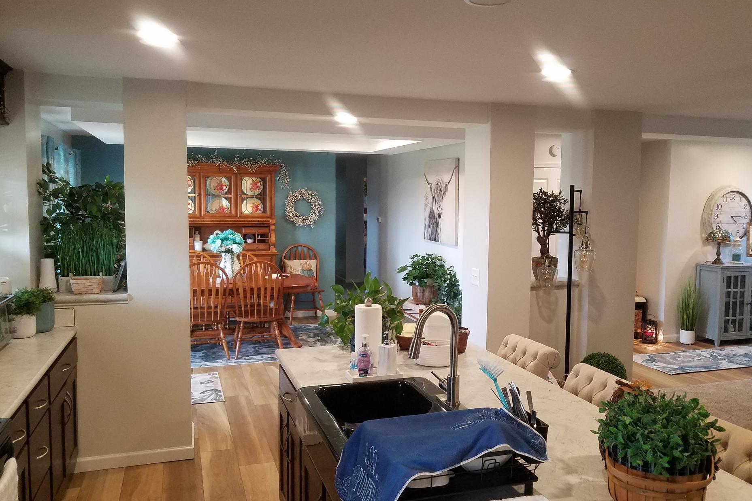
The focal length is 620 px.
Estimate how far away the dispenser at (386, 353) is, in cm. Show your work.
Edges: (388, 330), (387, 374)
True size ~ 20.6 cm
Size in the image = sqrt((388 - 387)**2 + (374 - 330)**2) = 44 px
Depth = focal length * true size / size in the image = 620 * 20.6 / 44 = 290.3 cm
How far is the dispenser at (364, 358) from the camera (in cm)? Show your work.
Edges: (363, 334), (364, 376)
True size ~ 19.0 cm
Size in the image = sqrt((364 - 363)**2 + (376 - 334)**2) = 42 px
Depth = focal length * true size / size in the image = 620 * 19.0 / 42 = 280.5 cm
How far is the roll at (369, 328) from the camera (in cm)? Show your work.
Edges: (370, 300), (370, 350)
True size ~ 24.6 cm
Size in the image = 350 - 300 = 50 px
Depth = focal length * true size / size in the image = 620 * 24.6 / 50 = 305.0 cm
